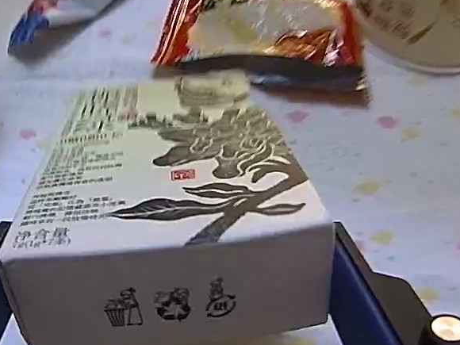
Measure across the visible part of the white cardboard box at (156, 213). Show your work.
Real span ≈ 6.9 cm
Endpoints: (8, 232), (317, 193)
Span in the image = √((317 - 8)² + (232 - 193)²) = 311 px
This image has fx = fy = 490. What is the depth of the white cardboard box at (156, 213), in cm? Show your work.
Distance from the camera = focal length × real span / span in the image = 490 × 6.9 / 311 = 10.9 cm
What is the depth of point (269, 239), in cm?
9.4
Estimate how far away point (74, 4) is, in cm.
28.9
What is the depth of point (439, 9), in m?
0.207
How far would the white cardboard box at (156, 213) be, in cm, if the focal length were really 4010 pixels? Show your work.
Distance from the camera = focal length × real span / span in the image = 4010 × 6.9 / 311 = 89.0 cm
